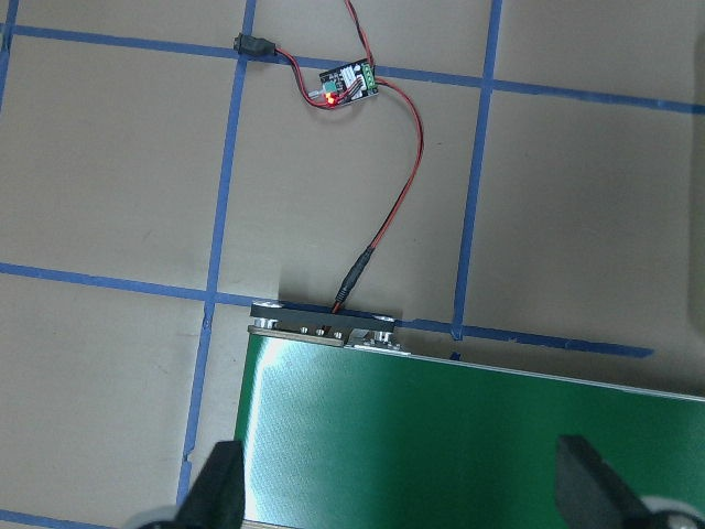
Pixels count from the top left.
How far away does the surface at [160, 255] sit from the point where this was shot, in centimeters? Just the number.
49.7

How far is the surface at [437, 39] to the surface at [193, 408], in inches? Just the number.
16.8

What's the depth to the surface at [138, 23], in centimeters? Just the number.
50.4

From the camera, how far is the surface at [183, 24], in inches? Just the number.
19.8

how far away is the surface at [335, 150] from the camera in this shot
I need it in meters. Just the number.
0.495

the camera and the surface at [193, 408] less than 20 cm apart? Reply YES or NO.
NO

